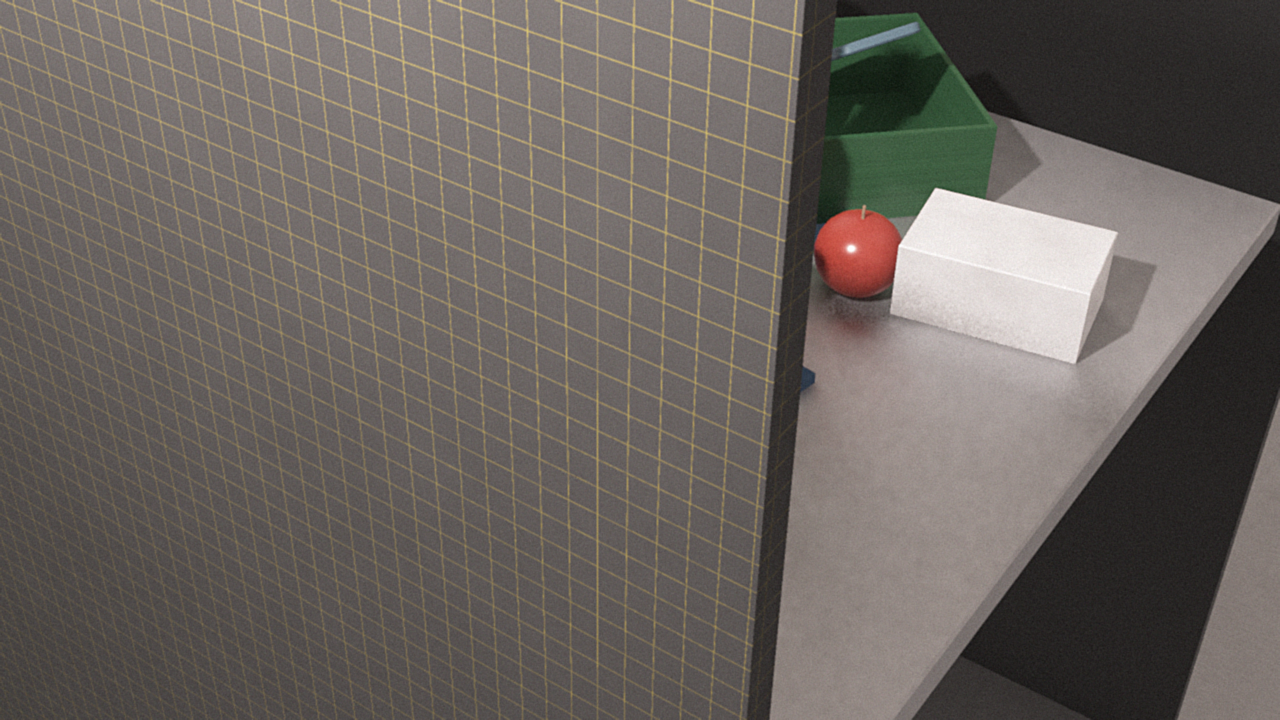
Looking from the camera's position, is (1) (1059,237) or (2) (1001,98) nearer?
(1) (1059,237)

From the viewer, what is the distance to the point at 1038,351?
3.788ft

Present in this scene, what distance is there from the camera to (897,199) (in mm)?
1286

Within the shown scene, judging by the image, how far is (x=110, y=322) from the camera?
0.805m

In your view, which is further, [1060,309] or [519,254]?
[1060,309]

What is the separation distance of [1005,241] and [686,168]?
2.212ft

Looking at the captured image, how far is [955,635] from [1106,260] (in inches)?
13.37

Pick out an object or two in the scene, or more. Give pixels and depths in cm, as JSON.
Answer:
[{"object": "phone", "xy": [875, 40], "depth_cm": 124.4}]

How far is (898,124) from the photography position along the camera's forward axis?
1409 mm

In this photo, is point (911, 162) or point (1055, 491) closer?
point (1055, 491)

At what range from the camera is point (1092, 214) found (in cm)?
130.5

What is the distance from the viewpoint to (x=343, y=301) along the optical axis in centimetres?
68.1

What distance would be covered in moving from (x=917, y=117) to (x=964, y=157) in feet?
0.510

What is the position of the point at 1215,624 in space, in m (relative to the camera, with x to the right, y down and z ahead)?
(0.748, 0.344, 2.148)

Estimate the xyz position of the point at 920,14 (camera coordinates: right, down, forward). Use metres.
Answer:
(0.283, -0.349, 1.669)

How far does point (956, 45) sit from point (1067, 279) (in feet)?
1.962

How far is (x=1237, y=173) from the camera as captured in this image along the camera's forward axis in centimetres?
155.3

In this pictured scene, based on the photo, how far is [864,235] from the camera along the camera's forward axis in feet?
3.843
